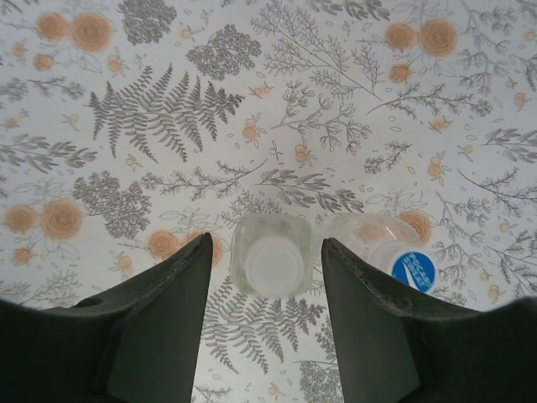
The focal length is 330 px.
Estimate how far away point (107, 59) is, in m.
0.34
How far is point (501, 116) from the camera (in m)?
0.34
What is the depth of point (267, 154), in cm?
33.8
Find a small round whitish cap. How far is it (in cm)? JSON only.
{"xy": [273, 262], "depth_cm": 17.7}
